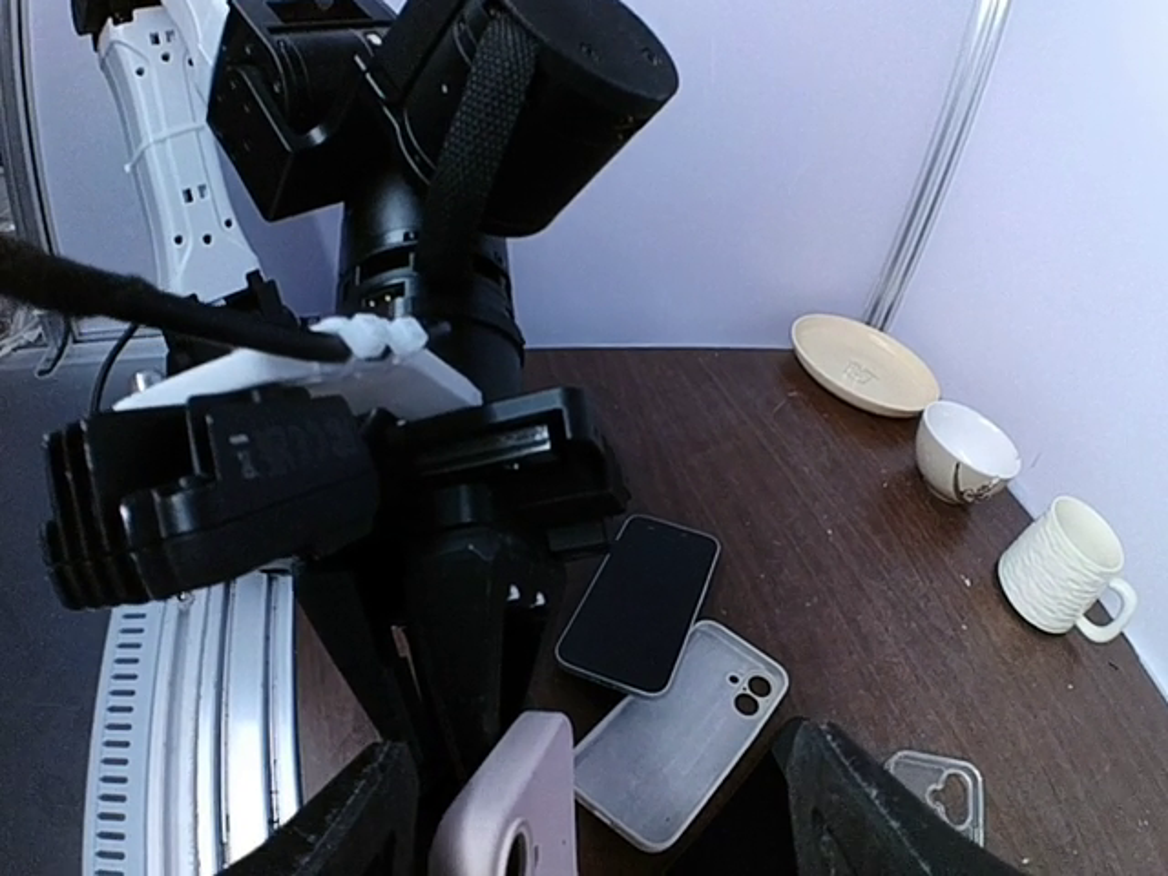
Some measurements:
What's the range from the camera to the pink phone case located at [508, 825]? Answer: 9.7 cm
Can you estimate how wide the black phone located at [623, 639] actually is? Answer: 7.1 cm
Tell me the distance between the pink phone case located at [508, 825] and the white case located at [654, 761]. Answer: 24.9 cm
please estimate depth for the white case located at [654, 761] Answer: 31.3 cm
